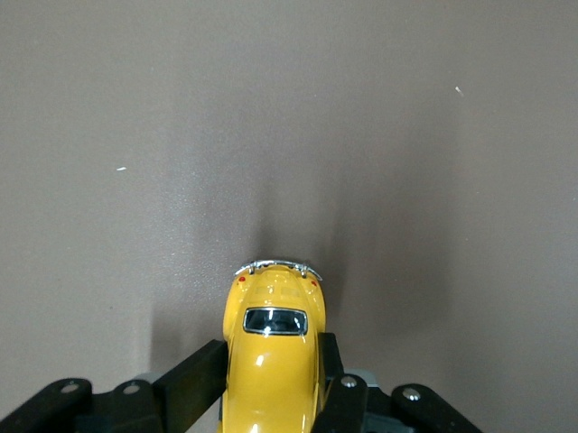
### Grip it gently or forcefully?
Gently

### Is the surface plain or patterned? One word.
Plain

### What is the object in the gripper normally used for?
Playing or display

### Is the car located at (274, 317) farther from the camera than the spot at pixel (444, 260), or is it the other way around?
The spot at pixel (444, 260) lies farther out.

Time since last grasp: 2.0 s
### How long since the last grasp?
2.0 s

